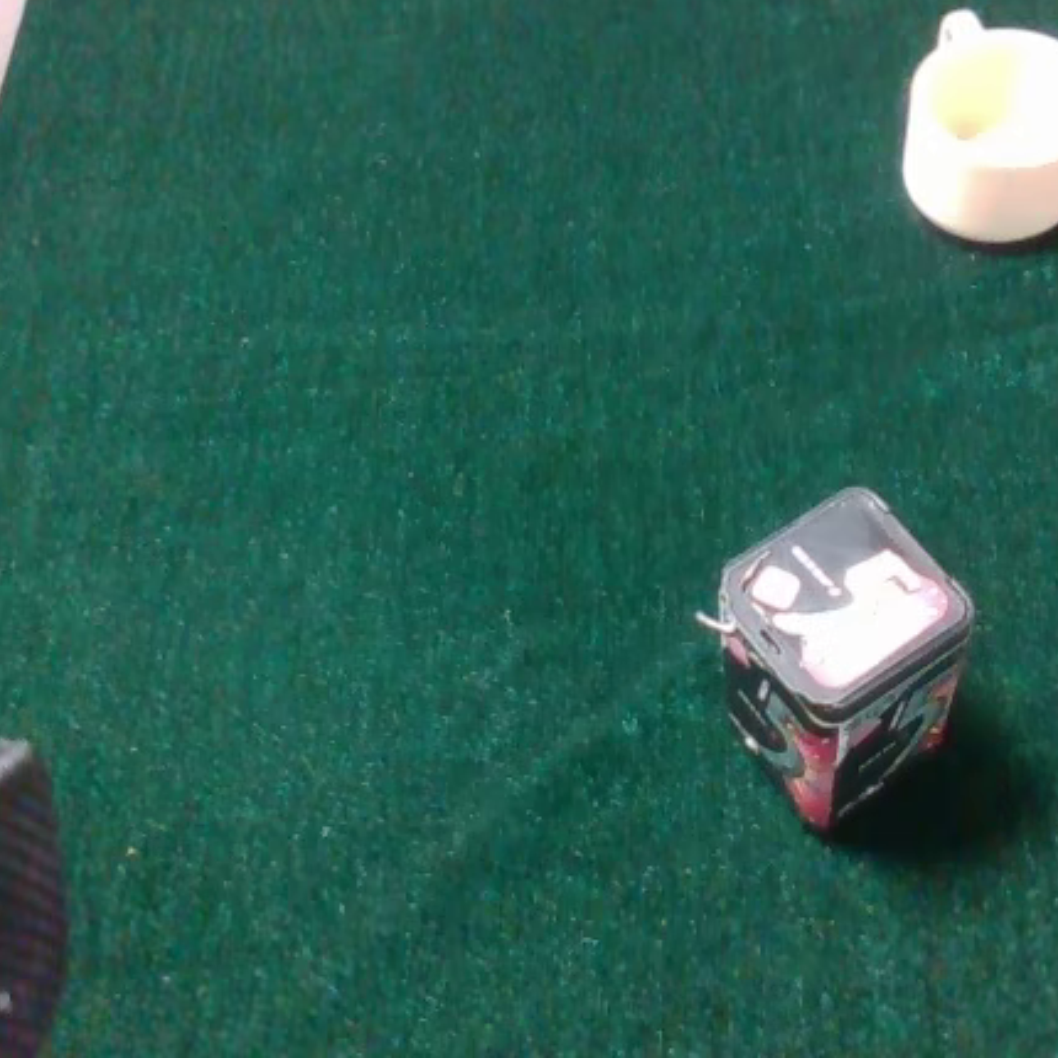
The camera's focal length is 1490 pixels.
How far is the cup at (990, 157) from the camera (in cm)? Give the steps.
True size ≈ 6.4 cm
Endpoints: (967, 237), (1029, 29)
Apparent size = sqrt((1029 - 967)^2 + (237 - 29)^2) = 217 px
Distance = focal length * true size / apparent size = 1490 * 6.4 / 217 = 43.9 cm
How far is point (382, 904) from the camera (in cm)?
37.5
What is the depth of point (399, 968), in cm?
36.6
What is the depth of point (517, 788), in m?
0.387
